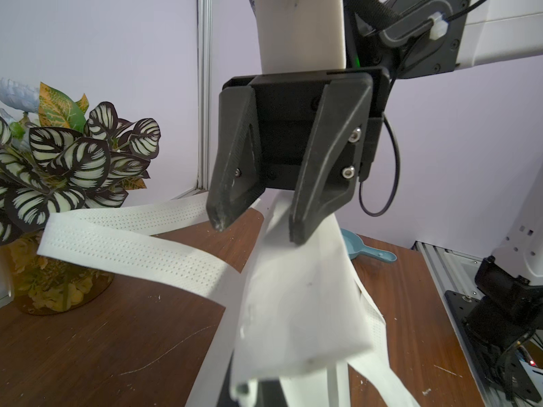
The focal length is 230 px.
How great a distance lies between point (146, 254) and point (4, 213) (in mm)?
180

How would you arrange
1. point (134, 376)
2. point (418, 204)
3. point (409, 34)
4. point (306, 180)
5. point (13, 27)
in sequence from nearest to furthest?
point (306, 180) → point (409, 34) → point (134, 376) → point (13, 27) → point (418, 204)

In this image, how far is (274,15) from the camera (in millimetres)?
133

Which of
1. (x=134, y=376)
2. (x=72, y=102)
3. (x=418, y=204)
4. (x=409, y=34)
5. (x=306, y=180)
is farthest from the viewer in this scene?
(x=418, y=204)

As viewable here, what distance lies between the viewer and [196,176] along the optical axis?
2.709 ft

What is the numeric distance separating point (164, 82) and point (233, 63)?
21.5 centimetres

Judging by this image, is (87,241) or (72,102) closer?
(87,241)

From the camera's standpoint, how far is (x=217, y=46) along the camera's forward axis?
69.3 centimetres

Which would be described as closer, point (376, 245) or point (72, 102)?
point (72, 102)

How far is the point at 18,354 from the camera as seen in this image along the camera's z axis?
0.261m

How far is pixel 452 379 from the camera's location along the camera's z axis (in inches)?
13.51

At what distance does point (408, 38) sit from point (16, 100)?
385 mm

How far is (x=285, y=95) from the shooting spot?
13.8cm

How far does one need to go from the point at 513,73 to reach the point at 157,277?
719 mm

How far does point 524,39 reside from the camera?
0.217m

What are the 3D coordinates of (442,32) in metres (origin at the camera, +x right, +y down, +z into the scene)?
(0.127, -0.119, 0.193)

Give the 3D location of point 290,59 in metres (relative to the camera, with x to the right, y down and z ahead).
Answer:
(0.011, -0.081, 0.146)

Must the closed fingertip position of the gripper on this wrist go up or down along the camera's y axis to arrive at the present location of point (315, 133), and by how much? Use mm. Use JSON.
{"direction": "up", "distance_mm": 87}

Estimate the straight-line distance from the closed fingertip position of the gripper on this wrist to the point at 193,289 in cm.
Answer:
3.8

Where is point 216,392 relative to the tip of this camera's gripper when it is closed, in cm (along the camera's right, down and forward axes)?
(-5.5, 14.6, 15.2)

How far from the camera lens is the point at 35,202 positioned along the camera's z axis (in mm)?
178

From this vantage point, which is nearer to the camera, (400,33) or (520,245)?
(400,33)

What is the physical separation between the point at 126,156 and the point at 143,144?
8.7 cm

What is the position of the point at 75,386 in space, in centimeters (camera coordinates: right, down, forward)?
(-24.1, 21.0, 24.3)

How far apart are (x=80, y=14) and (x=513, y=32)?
22.27 inches

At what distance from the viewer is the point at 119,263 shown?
110mm

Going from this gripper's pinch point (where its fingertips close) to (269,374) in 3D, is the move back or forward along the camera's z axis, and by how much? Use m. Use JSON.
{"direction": "back", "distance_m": 0.024}
